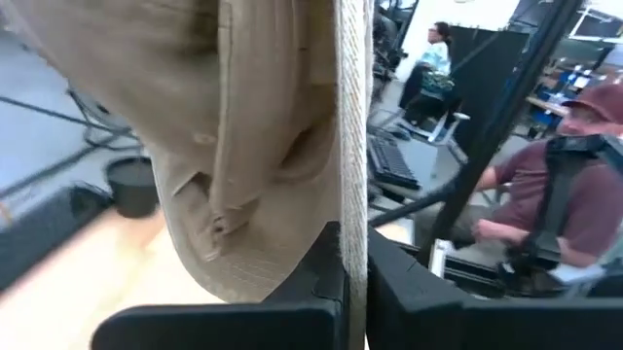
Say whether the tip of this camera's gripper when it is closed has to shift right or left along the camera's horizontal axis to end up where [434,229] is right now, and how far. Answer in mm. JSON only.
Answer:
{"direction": "right", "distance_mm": 269}

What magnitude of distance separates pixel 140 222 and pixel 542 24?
2.797 ft

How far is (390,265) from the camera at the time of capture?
0.238 feet

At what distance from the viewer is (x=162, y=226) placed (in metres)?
0.679

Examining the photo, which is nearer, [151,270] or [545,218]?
[151,270]

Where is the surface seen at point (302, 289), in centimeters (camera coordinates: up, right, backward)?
(-2.2, -0.2, -6.3)

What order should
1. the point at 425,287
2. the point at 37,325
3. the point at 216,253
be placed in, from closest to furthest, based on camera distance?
the point at 425,287 → the point at 216,253 → the point at 37,325

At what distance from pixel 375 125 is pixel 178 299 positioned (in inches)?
44.26

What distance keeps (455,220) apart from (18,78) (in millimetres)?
4155

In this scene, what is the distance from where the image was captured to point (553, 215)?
706 millimetres

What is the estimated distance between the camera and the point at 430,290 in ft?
0.200

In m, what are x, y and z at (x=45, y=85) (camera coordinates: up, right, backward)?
(0.934, -2.682, -3.112)

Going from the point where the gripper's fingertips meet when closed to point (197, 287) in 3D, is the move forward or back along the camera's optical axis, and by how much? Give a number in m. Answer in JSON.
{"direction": "forward", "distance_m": 0.462}

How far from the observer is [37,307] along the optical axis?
467 mm

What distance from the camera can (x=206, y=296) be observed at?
560 millimetres

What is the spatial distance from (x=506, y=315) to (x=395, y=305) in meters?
0.028

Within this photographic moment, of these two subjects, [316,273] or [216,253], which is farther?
[216,253]

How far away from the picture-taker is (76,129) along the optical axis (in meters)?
2.590

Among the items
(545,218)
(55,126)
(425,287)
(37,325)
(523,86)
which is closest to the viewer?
(425,287)

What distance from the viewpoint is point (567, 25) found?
0.513 meters

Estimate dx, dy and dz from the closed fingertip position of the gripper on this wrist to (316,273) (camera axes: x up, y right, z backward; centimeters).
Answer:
(-0.2, -0.9, 4.0)

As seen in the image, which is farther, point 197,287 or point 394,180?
point 394,180

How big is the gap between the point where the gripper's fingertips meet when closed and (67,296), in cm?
57.8

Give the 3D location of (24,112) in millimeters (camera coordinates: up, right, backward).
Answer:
(554, -2414, -2605)

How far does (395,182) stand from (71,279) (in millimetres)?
836

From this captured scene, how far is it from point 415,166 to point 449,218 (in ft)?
1.529

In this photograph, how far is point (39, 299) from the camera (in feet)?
1.565
